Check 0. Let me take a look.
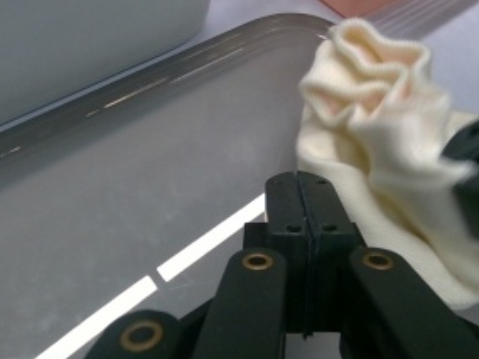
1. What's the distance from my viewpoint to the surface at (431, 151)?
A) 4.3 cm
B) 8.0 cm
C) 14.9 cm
B
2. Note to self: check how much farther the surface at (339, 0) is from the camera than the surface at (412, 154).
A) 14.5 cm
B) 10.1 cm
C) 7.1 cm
B
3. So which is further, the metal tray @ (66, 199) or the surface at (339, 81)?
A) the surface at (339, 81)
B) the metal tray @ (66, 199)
B
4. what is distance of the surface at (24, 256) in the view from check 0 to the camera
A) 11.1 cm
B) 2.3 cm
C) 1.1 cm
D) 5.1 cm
A
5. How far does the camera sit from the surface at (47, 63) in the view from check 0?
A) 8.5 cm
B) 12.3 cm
B
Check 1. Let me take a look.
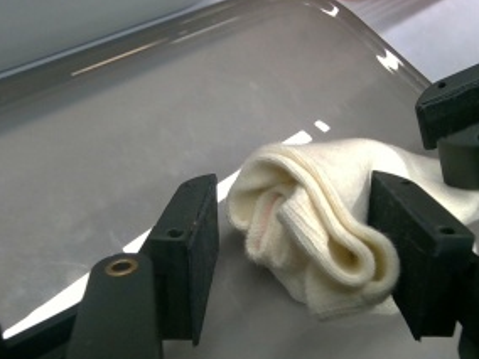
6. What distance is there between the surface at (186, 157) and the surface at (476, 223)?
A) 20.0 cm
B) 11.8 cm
B
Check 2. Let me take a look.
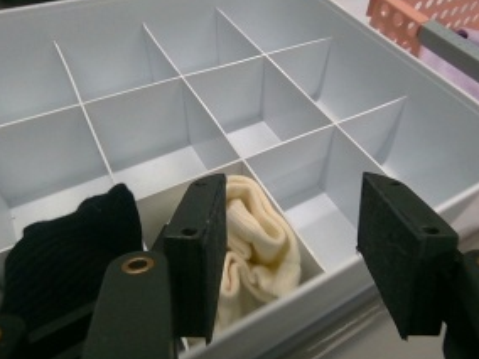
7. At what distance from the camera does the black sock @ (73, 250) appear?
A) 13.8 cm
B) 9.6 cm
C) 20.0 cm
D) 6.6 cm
A
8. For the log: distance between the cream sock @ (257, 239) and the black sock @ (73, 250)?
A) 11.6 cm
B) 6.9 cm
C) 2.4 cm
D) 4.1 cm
B
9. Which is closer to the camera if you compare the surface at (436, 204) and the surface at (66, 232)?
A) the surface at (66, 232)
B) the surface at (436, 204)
A
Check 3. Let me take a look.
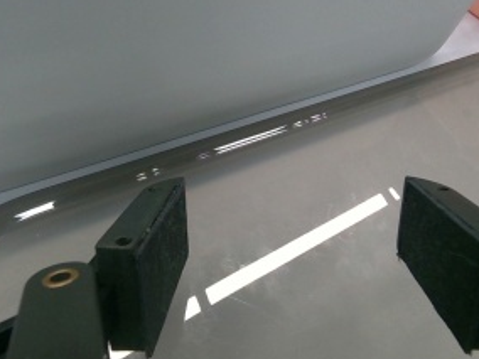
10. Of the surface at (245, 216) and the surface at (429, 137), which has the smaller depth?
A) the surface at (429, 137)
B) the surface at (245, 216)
B
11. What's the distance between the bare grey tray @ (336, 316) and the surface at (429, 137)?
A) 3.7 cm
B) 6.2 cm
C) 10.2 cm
C
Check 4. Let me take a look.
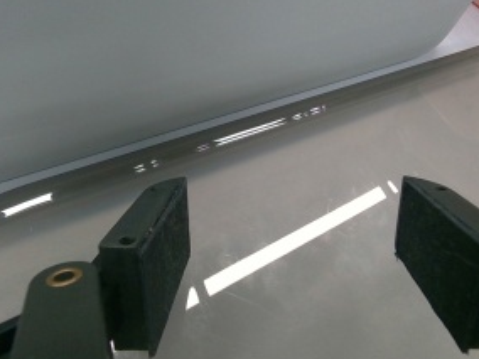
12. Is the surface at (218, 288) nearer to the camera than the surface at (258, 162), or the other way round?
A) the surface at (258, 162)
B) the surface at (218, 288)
B
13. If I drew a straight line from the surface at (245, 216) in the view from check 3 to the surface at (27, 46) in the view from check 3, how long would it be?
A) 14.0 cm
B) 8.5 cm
B
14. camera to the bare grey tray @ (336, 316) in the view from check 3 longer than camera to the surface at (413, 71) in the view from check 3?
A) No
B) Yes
A
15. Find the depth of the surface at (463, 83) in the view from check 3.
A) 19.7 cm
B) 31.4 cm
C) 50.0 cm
A
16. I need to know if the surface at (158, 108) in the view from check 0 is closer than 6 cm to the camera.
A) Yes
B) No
B
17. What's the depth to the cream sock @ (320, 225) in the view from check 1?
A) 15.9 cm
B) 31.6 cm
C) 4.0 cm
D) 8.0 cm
D
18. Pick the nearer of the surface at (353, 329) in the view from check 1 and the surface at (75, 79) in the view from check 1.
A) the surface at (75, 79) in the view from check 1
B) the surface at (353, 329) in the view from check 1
B
